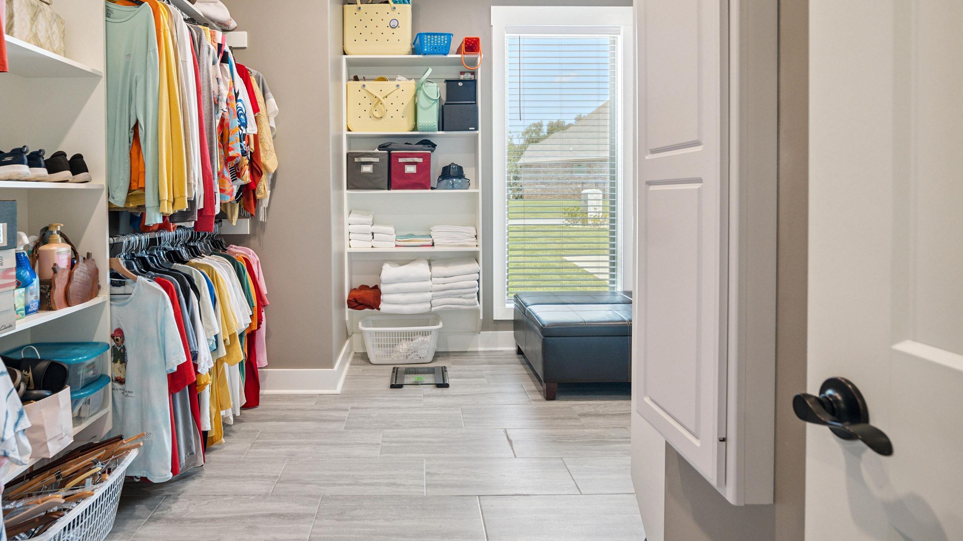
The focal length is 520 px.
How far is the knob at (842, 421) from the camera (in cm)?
58.7
